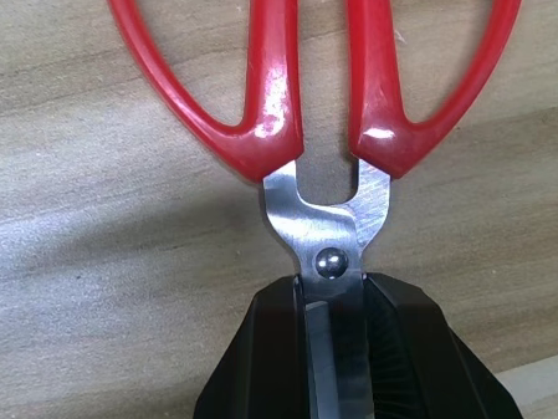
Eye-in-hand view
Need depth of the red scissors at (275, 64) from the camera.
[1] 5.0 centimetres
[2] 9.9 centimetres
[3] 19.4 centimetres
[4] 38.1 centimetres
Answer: 2
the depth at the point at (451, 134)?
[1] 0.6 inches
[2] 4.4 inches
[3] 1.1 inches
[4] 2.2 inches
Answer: 2
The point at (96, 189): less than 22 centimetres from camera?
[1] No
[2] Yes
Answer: 2
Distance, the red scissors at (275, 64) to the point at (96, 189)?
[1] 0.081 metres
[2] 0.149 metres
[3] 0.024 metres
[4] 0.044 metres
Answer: 4
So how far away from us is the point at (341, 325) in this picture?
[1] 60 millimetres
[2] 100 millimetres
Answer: 2
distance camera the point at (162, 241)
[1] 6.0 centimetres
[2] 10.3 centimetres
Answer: 2
